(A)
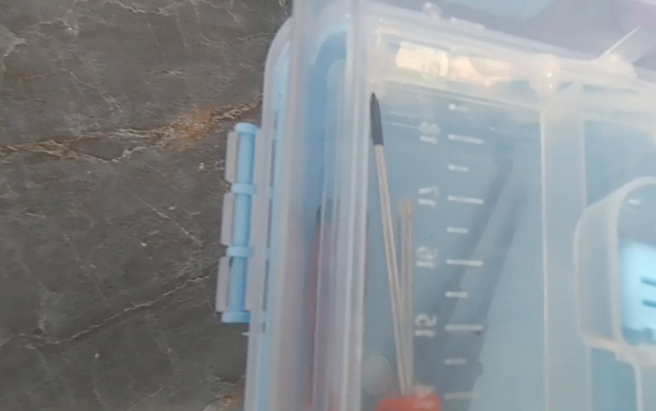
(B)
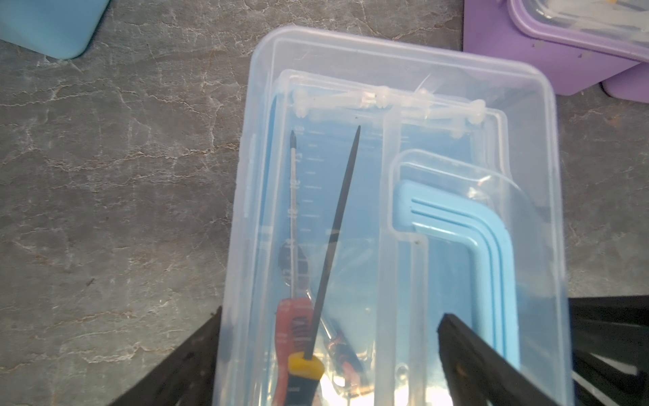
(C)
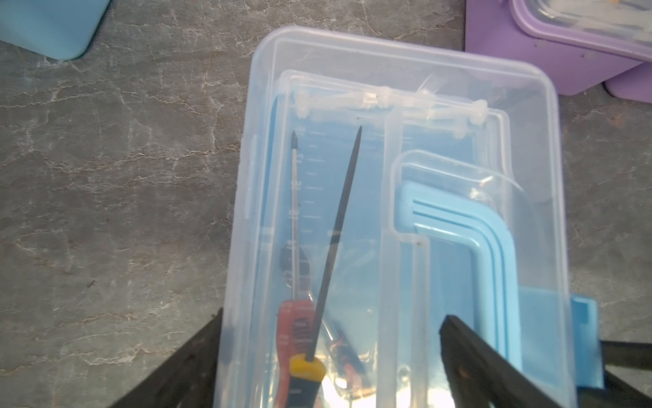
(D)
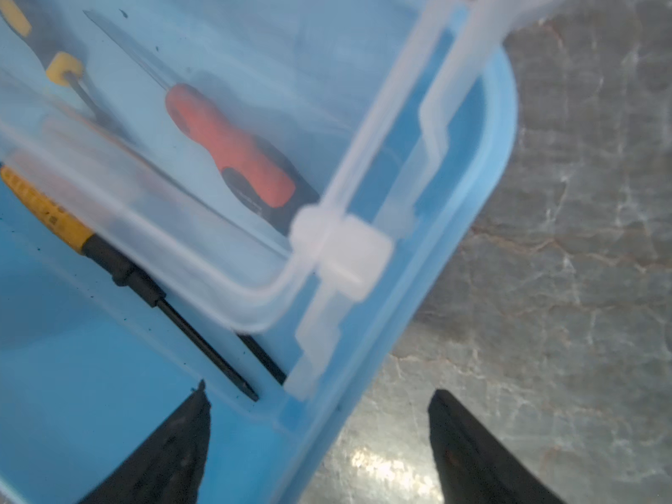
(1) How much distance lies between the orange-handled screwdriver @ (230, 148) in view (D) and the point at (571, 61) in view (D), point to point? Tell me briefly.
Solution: 0.140 metres
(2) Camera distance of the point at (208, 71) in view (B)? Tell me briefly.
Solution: It's 0.213 metres away.
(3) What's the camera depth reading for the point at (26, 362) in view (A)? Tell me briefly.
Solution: It's roughly 0.181 metres from the lens.
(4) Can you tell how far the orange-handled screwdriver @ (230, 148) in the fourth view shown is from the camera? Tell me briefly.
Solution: 0.123 metres, roughly.
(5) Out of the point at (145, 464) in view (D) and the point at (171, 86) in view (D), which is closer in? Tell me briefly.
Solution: That would be the point at (145, 464) in view (D).
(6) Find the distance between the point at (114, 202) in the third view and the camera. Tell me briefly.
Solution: Its depth is about 0.193 metres.
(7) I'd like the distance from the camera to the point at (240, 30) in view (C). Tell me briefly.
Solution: Estimated at 0.221 metres.
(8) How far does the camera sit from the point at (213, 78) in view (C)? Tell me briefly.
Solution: 0.213 metres.
